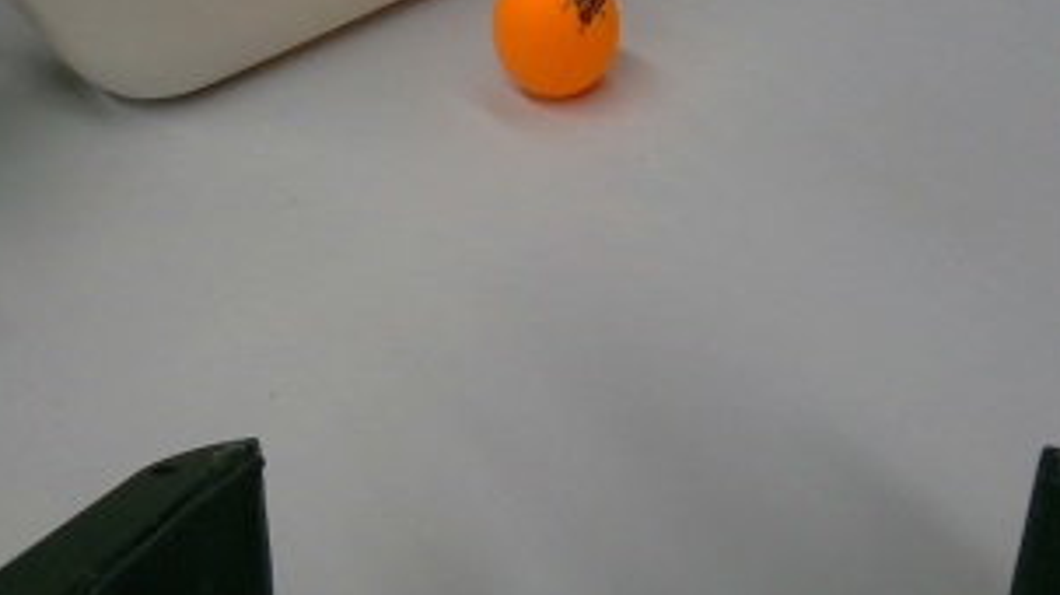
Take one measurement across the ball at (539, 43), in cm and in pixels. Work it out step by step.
Actual span ≈ 3.8 cm
Edge pixels: (495, 43), (617, 43)
Span in pixels = 617 - 495 = 122 px
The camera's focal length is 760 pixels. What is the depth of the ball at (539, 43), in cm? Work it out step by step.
Depth = focal length * actual span / span in pixels = 760 * 3.8 / 122 = 23.7 cm
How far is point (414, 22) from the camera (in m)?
0.288
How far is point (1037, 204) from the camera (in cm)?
20.4
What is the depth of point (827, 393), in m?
0.173
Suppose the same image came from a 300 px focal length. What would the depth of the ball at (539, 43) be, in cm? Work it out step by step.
Depth = focal length * actual span / span in pixels = 300 * 3.8 / 122 = 9.3 cm
